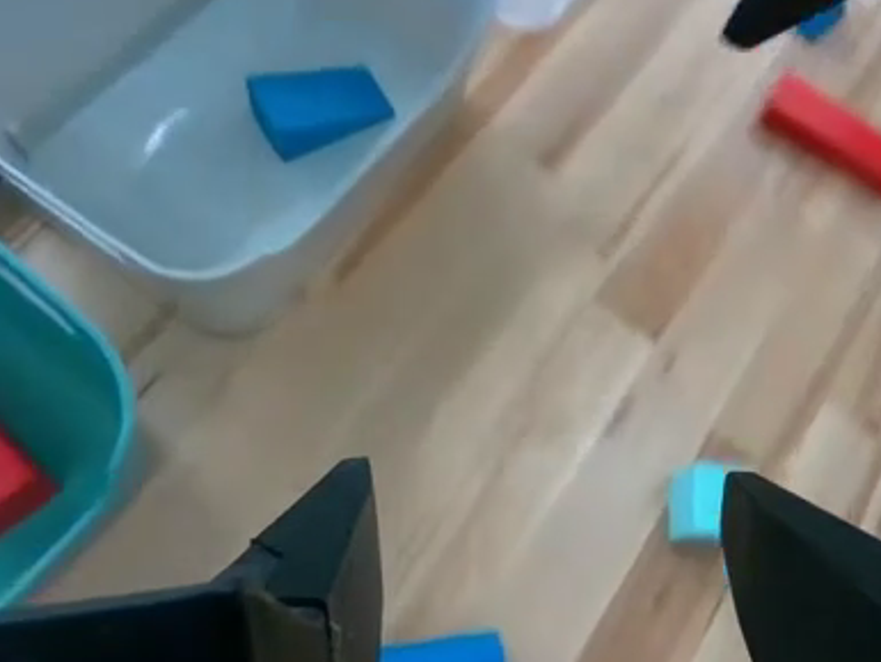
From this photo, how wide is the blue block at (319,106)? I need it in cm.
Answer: 3.3cm.
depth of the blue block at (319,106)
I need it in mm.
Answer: 335mm.
